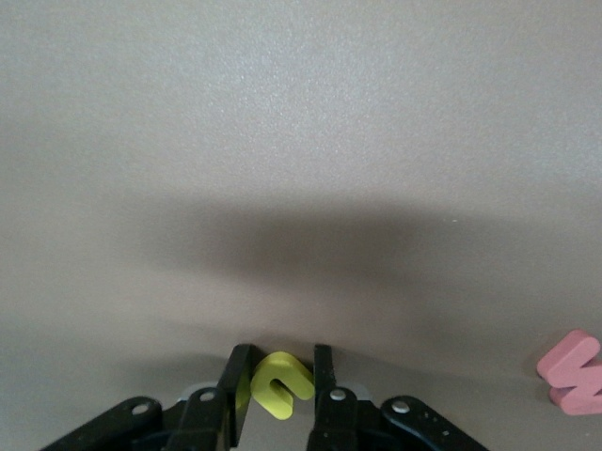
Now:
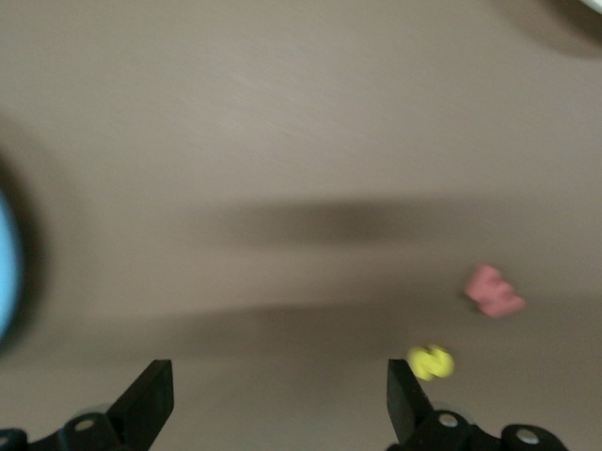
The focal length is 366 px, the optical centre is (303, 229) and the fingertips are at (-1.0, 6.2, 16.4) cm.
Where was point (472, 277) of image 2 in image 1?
[557, 347]
